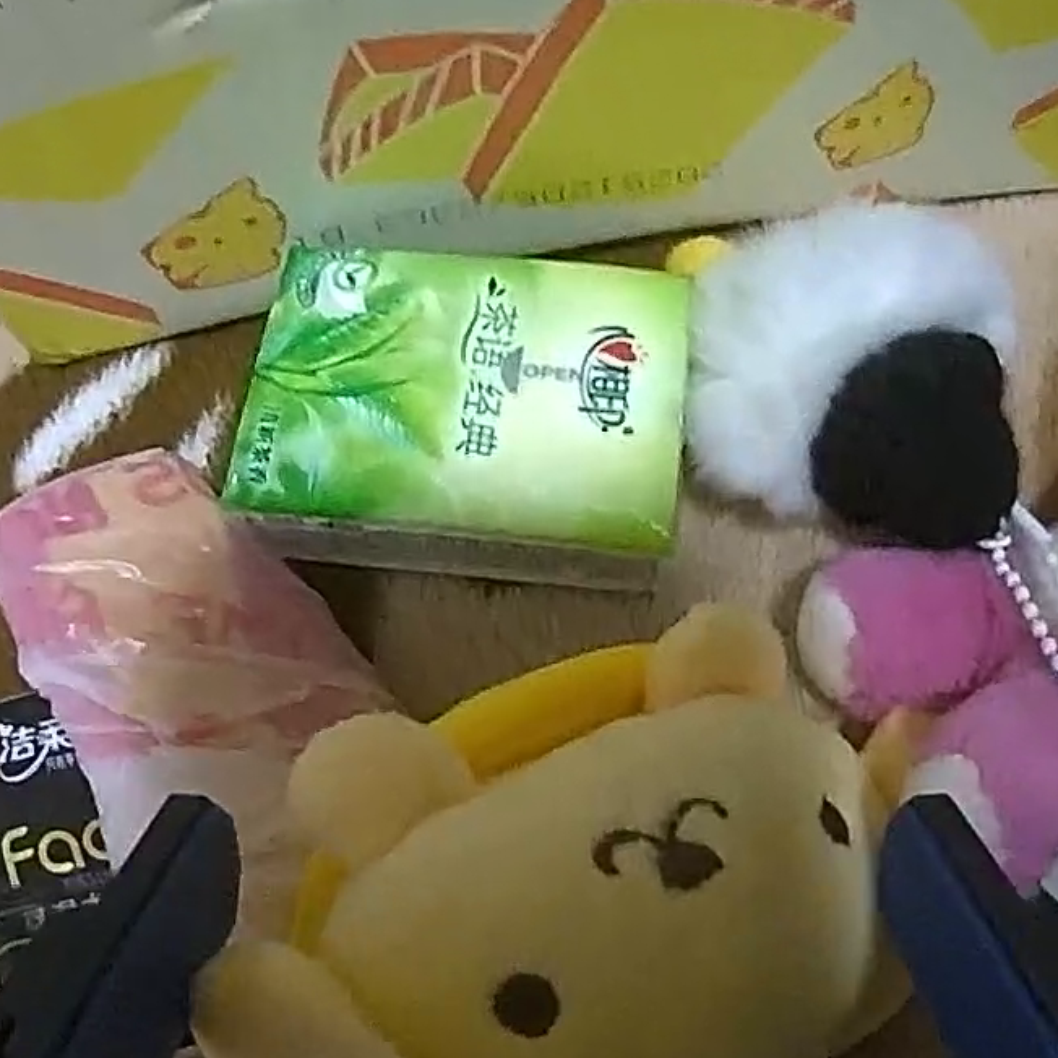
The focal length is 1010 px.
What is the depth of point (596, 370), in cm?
16.1
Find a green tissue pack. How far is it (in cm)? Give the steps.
Pixel: (469, 409)
Endpoints: (253, 368), (681, 420)
Span in pixels = sqrt((681 - 253)^2 + (420 - 368)^2) = 431 px
Real span: about 7.3 cm
Distance = focal length * real span / span in pixels = 1010 * 7.3 / 431 = 17.1 cm
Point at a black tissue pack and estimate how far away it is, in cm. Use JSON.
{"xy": [31, 831], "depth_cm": 14.0}
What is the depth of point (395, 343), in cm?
16.4
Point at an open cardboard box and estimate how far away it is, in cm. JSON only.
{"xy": [526, 36], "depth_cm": 14.3}
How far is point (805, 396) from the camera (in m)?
0.149
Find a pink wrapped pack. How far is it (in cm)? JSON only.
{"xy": [161, 620], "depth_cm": 14.8}
